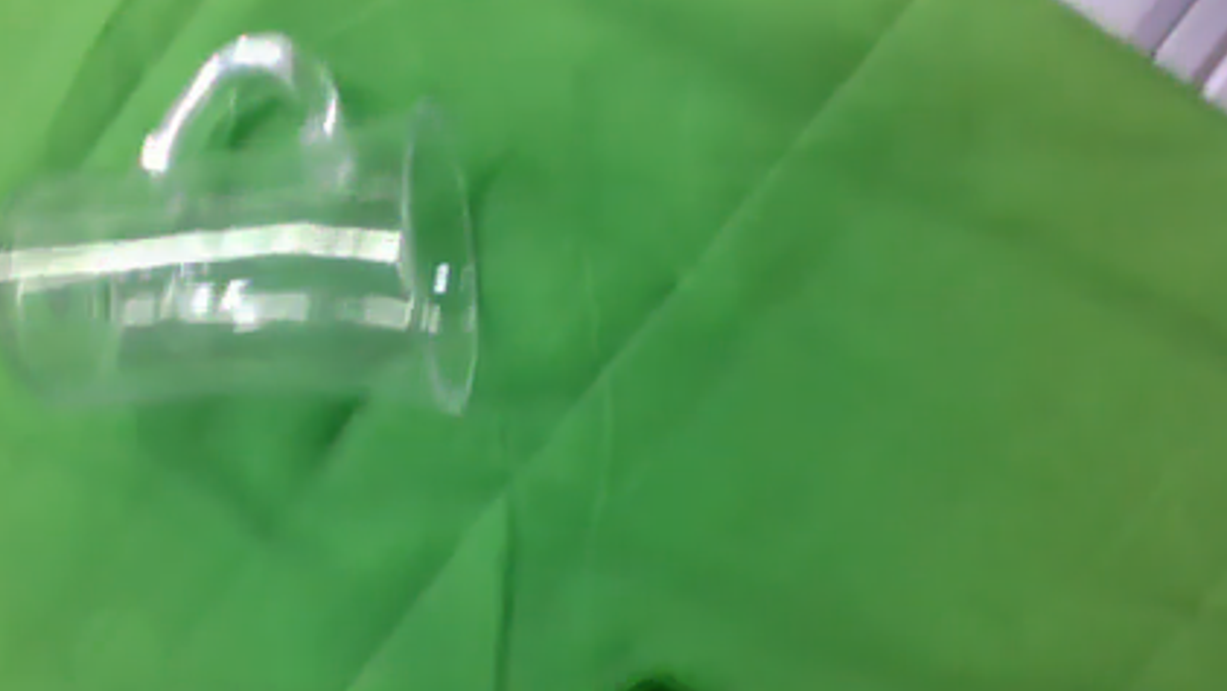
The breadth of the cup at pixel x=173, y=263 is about fifteen centimetres.
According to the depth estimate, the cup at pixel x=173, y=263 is forty-one centimetres from the camera.
